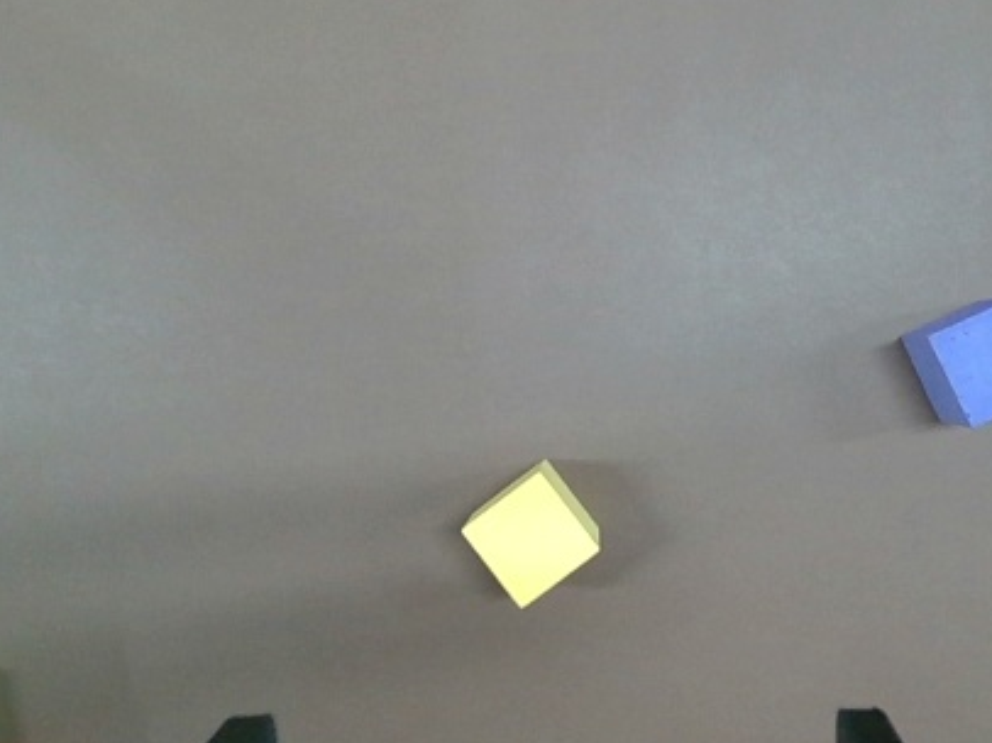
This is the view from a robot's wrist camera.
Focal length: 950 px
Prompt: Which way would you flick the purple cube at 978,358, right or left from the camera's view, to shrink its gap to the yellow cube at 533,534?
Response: left

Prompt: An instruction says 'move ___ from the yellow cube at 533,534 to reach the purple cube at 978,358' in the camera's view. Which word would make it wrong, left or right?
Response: left

